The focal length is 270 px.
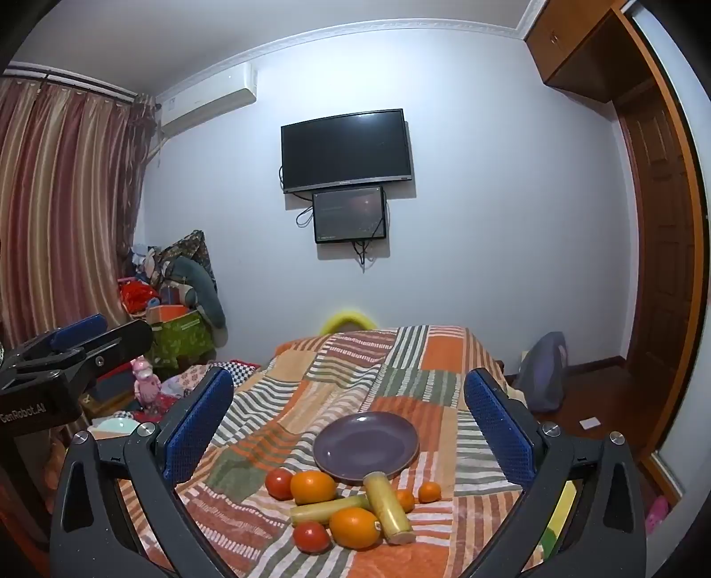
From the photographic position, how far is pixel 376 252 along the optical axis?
150.7 cm

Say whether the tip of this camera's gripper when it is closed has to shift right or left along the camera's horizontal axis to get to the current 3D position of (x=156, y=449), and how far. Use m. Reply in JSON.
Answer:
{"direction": "left", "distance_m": 0.060}

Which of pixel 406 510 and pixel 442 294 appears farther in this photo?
pixel 442 294

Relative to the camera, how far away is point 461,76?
46.85 inches

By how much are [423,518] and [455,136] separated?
166.2 centimetres

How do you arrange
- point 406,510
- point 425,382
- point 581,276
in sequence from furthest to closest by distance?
point 581,276, point 425,382, point 406,510

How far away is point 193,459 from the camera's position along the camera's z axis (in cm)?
7.2

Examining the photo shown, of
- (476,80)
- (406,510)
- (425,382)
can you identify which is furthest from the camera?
(476,80)

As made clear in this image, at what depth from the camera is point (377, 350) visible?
802 millimetres

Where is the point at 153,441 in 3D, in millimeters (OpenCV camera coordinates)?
(-61, 46, 61)

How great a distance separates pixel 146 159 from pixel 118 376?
6.079 feet

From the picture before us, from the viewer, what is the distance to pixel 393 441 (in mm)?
451

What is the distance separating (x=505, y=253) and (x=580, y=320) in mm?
761

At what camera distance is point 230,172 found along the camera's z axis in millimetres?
1573

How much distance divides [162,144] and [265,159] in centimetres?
109.1

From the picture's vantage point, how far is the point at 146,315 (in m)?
1.36

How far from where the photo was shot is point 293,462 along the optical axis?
0.41 meters

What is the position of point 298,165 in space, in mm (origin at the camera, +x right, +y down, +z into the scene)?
(-278, -731, 1421)

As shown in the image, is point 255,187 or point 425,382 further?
point 255,187

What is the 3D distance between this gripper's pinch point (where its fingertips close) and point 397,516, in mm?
267

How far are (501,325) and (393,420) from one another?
1252 mm

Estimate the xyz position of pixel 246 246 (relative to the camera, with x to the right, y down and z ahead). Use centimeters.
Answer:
(-64.0, -30.2, 164.2)

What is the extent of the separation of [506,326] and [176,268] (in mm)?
2113

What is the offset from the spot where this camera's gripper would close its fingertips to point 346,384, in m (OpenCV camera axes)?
(-0.004, 0.194, 0.551)

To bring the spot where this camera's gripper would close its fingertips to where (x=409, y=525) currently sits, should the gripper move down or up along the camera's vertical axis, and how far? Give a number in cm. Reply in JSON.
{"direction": "down", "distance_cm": 24.0}

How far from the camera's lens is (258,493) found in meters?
0.34
